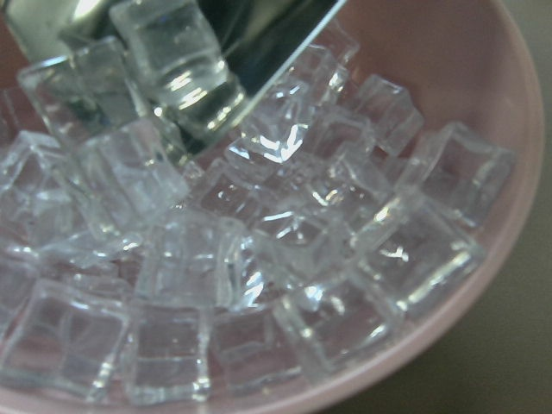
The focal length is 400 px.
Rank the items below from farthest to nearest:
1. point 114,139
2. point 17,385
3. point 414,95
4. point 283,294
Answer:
point 414,95
point 283,294
point 114,139
point 17,385

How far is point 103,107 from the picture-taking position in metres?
0.127

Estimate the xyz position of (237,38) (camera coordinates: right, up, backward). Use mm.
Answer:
(-12, 55, -129)

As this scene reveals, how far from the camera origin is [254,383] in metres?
0.111

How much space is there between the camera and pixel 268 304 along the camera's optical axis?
0.137 meters

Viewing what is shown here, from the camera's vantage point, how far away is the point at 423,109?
7.30 inches

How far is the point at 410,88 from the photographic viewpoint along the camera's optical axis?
0.189m

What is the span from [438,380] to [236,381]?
3.78 inches

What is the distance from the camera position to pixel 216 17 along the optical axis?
12.8 cm

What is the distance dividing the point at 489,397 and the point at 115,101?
0.179 m

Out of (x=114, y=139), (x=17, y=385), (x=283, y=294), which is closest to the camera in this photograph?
(x=17, y=385)

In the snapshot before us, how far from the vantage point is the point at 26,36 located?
0.400ft

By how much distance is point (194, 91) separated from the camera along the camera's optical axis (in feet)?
0.425

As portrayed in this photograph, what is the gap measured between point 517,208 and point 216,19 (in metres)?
0.112

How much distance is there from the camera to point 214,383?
4.53 inches

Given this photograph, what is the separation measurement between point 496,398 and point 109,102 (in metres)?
0.183

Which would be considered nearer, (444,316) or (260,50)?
(444,316)

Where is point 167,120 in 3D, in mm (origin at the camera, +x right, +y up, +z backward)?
(-36, 30, -133)

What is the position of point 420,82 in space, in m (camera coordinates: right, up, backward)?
(0.067, 0.059, -0.187)

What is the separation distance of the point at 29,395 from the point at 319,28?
0.425 feet

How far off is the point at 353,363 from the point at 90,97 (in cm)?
11.2

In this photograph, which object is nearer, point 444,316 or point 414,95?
point 444,316

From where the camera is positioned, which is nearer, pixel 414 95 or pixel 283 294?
pixel 283 294
